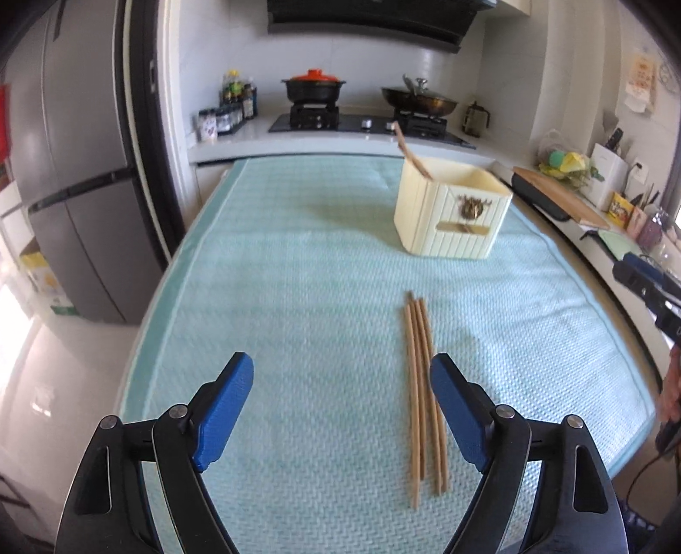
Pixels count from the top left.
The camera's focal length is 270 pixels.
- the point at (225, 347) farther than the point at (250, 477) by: 9.7 cm
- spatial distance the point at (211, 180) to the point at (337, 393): 77.4 cm
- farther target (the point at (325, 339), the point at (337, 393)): the point at (325, 339)
